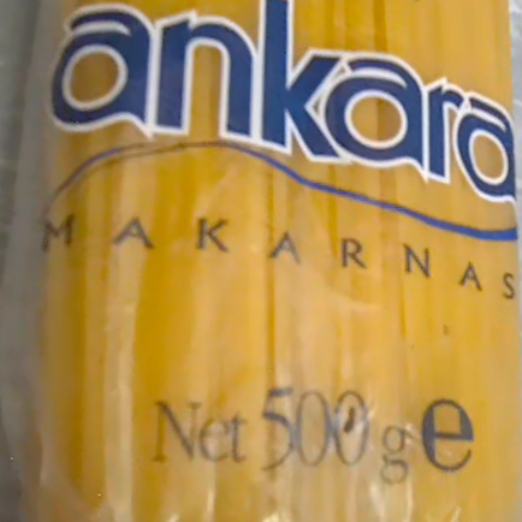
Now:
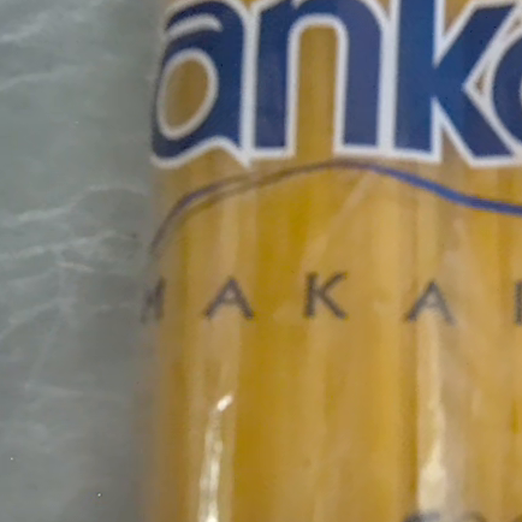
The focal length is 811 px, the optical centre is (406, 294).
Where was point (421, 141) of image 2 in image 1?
[278, 138]
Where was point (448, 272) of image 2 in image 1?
[296, 228]
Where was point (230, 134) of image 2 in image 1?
[136, 112]
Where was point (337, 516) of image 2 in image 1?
[220, 389]
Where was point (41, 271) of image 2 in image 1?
out of view
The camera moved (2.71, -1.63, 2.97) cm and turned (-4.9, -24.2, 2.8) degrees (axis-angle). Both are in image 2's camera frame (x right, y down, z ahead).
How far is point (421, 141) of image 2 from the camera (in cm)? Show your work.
In image 1: (278, 138)
Lens distortion: small, but non-square pixels can throw off triangulation
Estimated depth ≈ 7.8 cm
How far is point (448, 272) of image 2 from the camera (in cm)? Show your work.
In image 1: (296, 228)
Lens distortion: small
With the camera's turn undone = (296, 228) rotated by (4.9, 24.2, -2.8) degrees = (642, 150)
Shift in x = 642 - 448 = 194 px
Pixels from centre = 642 - 406 = 236 px
Depth = (focal length * move right - pixels from centre * move ahead) / shift = (811 * 2.71 - 236 * 2.97) / 194 = (2197.81 - 700.92) / 194 = 1496.89 / 194 = 7.7 cm
